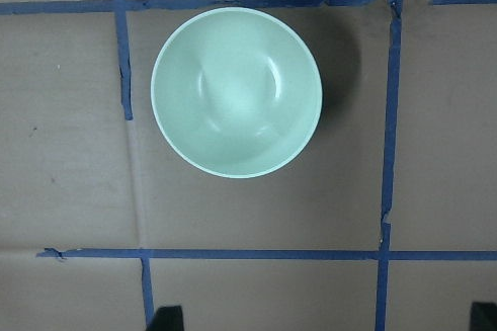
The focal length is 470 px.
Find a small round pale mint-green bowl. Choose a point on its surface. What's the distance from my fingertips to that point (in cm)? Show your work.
Where the fingertips would meet: at (325, 318), depth ≈ 16.0 cm
Small round pale mint-green bowl: at (237, 82), depth ≈ 41.2 cm
Ahead = object depth − fingertip depth = 41.2 − 16.0 = 25.2 cm
Right of the fingertips ≈ -6.0 cm
Down from the fingertips ≈ -11.3 cm
Straight-line distance = √(ahead² + right² + down²) = √(25.2² + (-6.0)² + (-11.3)²) = 28.3 cm
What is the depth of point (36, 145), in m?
0.442
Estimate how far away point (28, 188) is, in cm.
45.5
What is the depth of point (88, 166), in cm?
44.6
